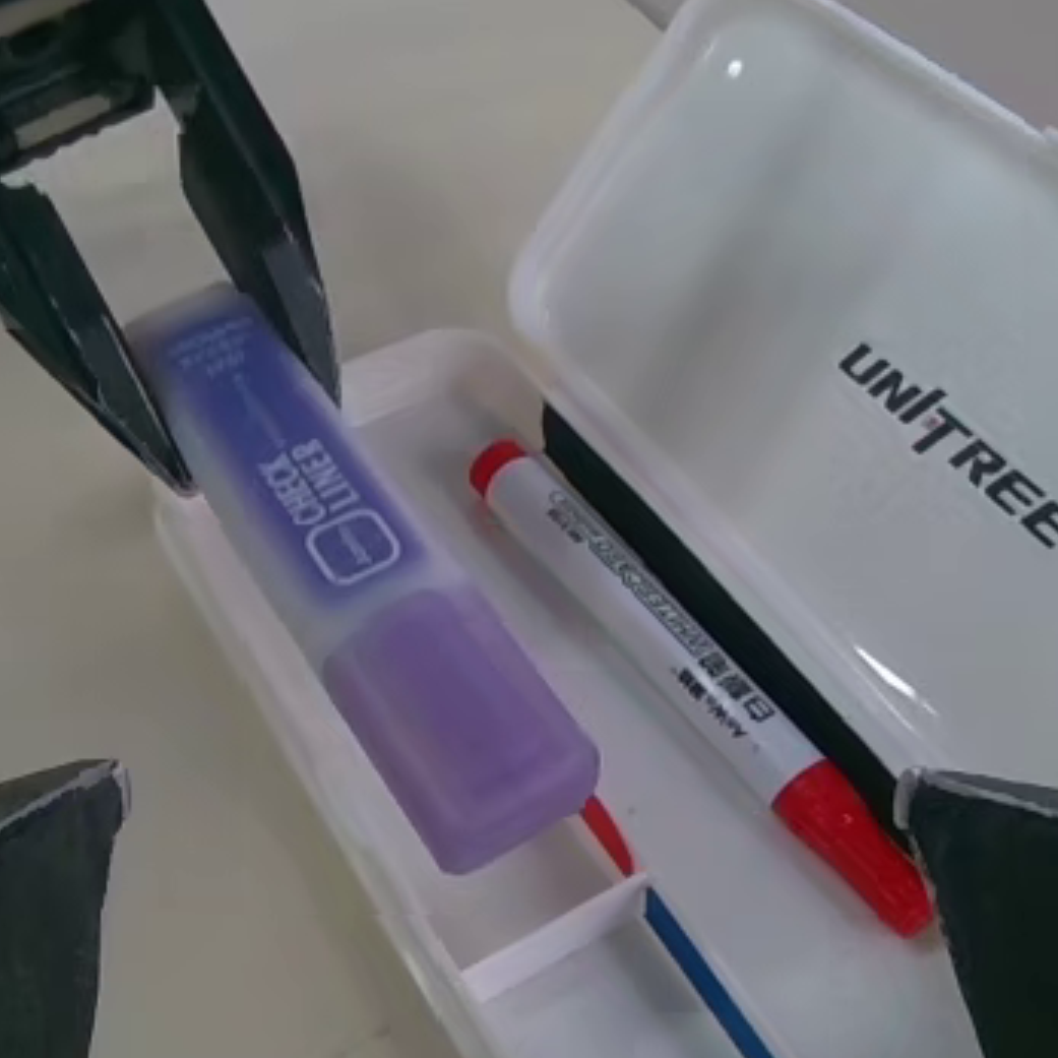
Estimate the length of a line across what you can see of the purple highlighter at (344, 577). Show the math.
Actual span ≈ 2.4 cm
Edge pixels: (282, 618), (418, 530)
Span in the image = √((418 − 282)² + (618 − 530)²) = 162 px
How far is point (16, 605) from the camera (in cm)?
24.8
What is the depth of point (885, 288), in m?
0.22
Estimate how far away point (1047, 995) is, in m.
0.08
